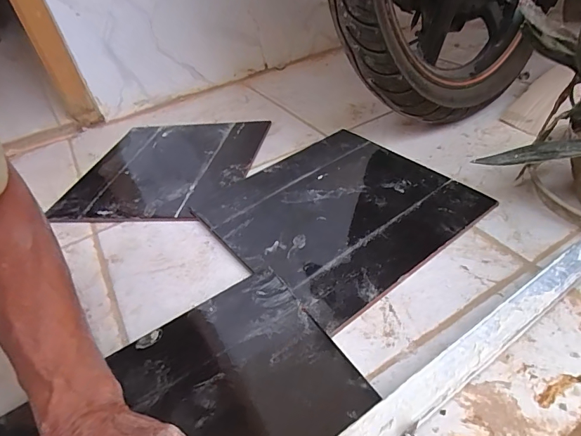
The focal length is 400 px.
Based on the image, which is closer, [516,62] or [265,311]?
[265,311]

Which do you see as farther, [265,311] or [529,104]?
[529,104]

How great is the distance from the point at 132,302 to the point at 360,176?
13.33 inches

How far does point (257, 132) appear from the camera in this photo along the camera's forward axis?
2.512 feet

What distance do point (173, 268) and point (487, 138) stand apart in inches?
20.34

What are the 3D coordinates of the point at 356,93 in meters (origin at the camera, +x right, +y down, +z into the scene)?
(0.141, -0.263, 0.851)

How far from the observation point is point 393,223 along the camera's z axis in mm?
499

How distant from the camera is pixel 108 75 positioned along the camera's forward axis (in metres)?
0.848

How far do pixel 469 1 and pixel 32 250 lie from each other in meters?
0.679

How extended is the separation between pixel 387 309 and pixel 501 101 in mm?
509

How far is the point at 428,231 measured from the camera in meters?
0.479

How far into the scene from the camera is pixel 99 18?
0.813 m

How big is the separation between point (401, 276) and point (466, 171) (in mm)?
234

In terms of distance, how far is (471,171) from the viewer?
569mm

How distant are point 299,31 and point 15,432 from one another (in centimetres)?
95.0

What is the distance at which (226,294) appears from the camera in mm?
437

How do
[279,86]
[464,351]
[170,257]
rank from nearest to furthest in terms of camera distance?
[464,351]
[170,257]
[279,86]

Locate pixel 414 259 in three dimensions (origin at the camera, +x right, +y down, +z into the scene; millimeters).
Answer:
(140, 46, 447)

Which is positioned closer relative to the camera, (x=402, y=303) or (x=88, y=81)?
(x=402, y=303)

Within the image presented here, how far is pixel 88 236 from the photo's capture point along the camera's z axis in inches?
23.60

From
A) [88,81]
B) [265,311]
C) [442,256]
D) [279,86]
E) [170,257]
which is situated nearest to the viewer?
[265,311]

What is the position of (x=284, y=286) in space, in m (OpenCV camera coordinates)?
(-0.005, 0.074, 0.435)

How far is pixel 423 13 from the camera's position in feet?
2.253
